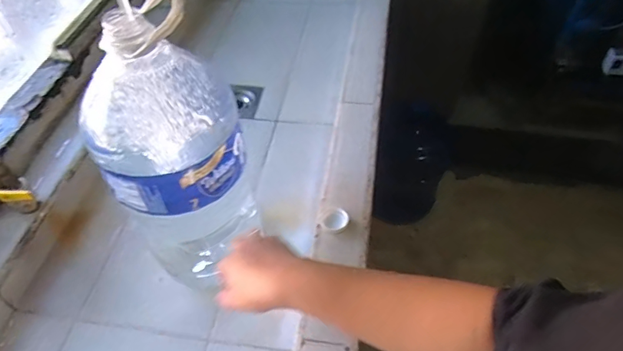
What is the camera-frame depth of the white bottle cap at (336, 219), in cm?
65.9
